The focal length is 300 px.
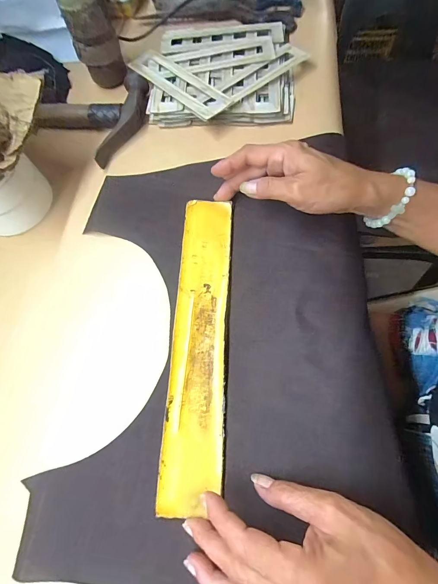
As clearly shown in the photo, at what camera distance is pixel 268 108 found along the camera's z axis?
0.340m

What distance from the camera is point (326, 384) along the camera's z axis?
243 mm

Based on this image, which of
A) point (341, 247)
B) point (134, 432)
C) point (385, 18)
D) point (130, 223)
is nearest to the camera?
point (134, 432)

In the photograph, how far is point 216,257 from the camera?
29.3 cm

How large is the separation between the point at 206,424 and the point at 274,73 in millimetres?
384

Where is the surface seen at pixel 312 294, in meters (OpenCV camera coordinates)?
(0.083, 0.002, 0.270)

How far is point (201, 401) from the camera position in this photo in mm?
245

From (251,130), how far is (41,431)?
380 millimetres

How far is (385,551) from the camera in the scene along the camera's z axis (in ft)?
0.544

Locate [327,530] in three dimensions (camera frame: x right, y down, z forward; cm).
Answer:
(6.3, 13.9, 17.7)

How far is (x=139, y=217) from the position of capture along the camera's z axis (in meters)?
0.322

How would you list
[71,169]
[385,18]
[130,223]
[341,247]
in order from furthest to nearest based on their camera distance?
1. [385,18]
2. [71,169]
3. [130,223]
4. [341,247]

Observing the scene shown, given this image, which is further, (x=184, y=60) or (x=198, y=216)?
(x=184, y=60)

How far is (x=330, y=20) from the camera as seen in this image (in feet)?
1.445

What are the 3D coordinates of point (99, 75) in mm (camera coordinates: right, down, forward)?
(-149, -270, 379)

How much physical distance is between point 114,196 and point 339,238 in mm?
239

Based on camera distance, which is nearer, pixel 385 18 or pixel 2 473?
pixel 2 473

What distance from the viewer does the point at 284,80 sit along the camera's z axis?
1.164 feet

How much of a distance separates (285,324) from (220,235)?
0.351 ft

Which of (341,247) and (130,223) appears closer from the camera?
(341,247)

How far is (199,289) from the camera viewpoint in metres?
0.282

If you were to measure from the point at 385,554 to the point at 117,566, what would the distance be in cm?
17.4
